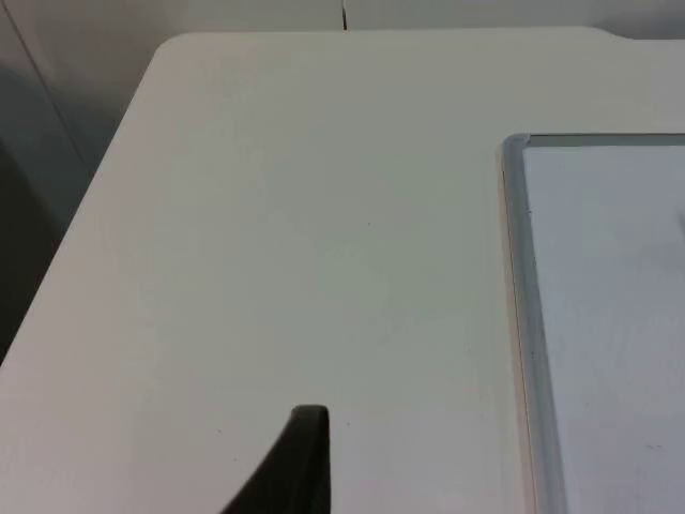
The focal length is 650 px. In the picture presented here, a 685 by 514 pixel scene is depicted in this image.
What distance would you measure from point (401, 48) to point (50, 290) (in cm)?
43.4

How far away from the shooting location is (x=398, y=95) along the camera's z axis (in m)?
0.655

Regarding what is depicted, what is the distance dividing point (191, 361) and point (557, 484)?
249 millimetres

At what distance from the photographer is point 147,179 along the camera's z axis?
0.594 m

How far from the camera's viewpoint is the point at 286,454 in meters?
0.097

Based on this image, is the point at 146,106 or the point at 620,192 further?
the point at 146,106

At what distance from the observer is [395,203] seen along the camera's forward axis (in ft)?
1.811

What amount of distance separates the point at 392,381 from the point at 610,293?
0.172 metres

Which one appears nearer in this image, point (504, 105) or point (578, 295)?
point (578, 295)

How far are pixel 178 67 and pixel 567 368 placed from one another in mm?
518

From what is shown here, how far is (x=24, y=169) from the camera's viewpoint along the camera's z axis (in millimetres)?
913

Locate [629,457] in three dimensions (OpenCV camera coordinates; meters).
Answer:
(0.167, 0.112, 0.392)

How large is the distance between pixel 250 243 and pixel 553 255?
0.237m

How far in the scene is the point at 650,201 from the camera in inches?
20.87

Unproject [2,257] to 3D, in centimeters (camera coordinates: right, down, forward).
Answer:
(-53.6, -1.7, 103.2)

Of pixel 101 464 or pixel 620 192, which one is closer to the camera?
pixel 101 464

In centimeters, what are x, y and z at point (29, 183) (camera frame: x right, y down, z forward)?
(-44.7, -12.0, 93.3)

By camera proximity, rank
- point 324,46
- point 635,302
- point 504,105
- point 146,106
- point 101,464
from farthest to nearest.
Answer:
point 324,46
point 146,106
point 504,105
point 635,302
point 101,464

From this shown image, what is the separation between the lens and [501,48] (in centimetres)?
69.8

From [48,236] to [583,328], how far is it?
838 millimetres

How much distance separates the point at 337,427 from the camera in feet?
1.375

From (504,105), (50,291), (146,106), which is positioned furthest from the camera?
(146,106)

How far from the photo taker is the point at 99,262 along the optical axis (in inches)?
20.81
